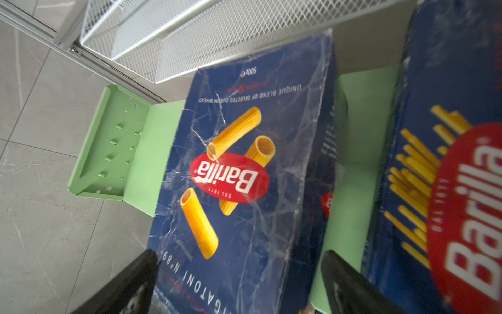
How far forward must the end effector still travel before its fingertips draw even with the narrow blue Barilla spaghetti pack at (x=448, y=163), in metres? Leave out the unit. 0.018
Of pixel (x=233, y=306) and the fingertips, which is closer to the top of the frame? the fingertips
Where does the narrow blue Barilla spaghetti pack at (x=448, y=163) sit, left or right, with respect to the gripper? right
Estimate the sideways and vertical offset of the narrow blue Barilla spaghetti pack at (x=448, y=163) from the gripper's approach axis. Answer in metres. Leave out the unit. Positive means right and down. (0.105, -0.045)
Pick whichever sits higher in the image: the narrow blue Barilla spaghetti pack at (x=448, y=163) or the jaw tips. the narrow blue Barilla spaghetti pack at (x=448, y=163)
